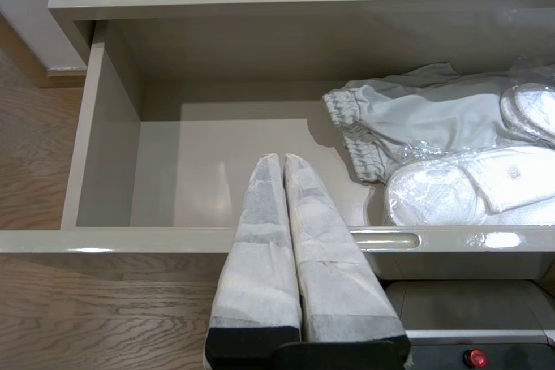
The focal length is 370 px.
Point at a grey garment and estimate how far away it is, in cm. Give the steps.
Pixel: (430, 106)
Opposite edges: (344, 138), (500, 96)
Size in pixels = √((500 − 344)² + (138 − 96)²) = 162 px
Physical size ≈ 23.0 cm
Distance from the camera = focal length × physical size / size in pixels = 370 × 23.0 / 162 = 52.5 cm
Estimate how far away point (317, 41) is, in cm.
47.8
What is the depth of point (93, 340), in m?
0.827
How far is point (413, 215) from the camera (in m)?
0.462
